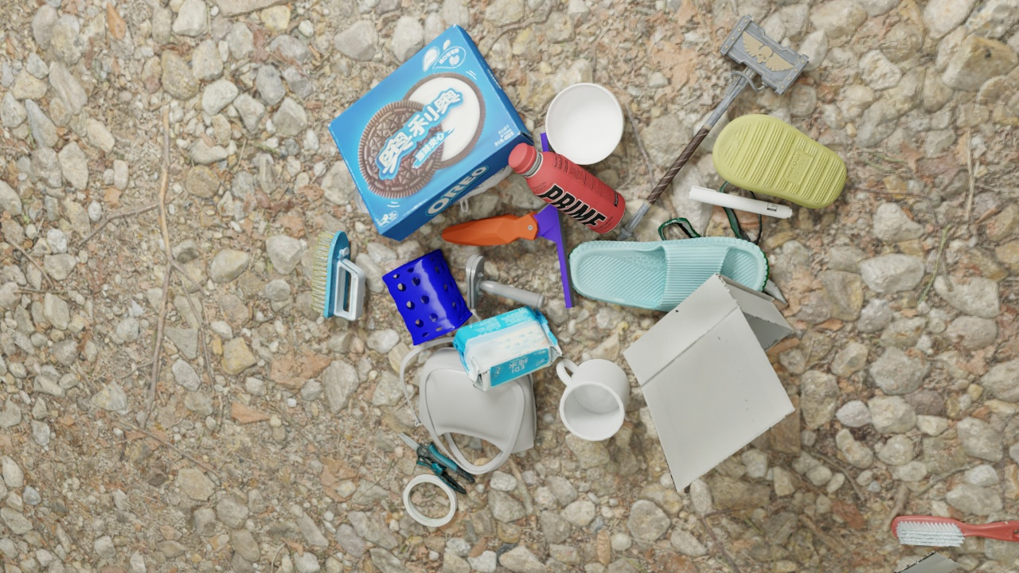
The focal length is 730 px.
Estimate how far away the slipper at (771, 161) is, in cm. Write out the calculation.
Edge pixels: (715, 139), (845, 183)
Actual span parallel to the image plane ≈ 17.3 cm
Apparent span = √((845 - 715)² + (183 - 139)²) = 137 px
Depth = focal length · actual span / apparent span = 730 · 17.3 / 137 = 92.2 cm
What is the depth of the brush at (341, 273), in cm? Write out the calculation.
Edge pixels: (340, 231), (337, 317)
Actual span parallel to the image plane ≈ 13.4 cm
Apparent span = √((340 - 337)² + (317 - 231)²) = 86 px
Depth = focal length · actual span / apparent span = 730 · 13.4 / 86 = 113.7 cm
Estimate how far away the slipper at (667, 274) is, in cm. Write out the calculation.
Edge pixels: (571, 277), (767, 271)
Actual span parallel to the image plane ≈ 26.8 cm
Apparent span = √((767 - 571)² + (277 - 271)²) = 196 px
Depth = focal length · actual span / apparent span = 730 · 26.8 / 196 = 99.8 cm
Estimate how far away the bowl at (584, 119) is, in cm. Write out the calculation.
Edge pixels: (584, 83), (584, 165)
Actual span parallel to the image plane ≈ 11.0 cm
Apparent span = 165 - 83 = 82 px
Depth = focal length · actual span / apparent span = 730 · 11.0 / 82 = 97.9 cm
